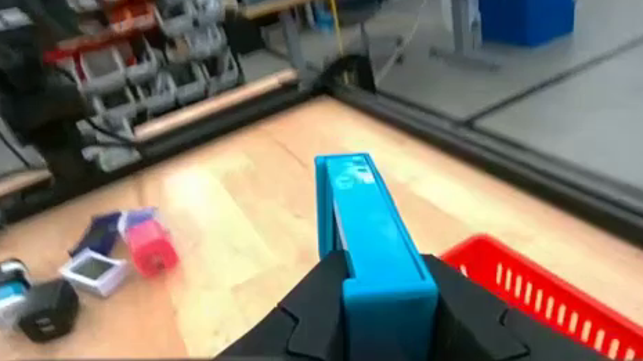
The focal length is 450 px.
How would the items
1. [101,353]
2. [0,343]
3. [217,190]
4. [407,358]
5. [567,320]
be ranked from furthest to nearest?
[217,190]
[0,343]
[101,353]
[567,320]
[407,358]

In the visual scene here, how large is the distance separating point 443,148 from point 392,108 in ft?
0.381

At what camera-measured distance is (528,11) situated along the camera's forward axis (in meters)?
2.908

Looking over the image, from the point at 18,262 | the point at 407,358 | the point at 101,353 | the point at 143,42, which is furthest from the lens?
the point at 143,42

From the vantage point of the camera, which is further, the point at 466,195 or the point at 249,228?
the point at 249,228

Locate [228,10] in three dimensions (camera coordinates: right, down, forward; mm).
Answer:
(-432, -797, 2127)

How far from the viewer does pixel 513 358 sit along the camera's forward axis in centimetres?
5.6

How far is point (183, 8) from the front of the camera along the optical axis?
2.056 metres

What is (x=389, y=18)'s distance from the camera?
13.696ft

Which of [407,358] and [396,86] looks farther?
[396,86]

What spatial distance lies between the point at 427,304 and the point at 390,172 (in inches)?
15.43

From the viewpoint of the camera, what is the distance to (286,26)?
255.3 centimetres

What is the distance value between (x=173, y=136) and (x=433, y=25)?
12.152ft

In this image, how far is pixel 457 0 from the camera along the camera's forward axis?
2.930m

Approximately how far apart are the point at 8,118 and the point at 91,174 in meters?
0.113

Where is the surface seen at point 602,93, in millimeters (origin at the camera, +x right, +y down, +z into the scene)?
(1441, -446, 2253)

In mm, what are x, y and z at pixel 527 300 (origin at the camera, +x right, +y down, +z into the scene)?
(118, 69, 250)

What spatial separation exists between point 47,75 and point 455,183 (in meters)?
0.464

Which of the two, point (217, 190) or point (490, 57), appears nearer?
point (217, 190)

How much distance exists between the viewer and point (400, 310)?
0.076m

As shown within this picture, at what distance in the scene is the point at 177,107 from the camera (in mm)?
2193

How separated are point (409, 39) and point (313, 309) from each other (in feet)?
12.359

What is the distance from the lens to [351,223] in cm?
9.7
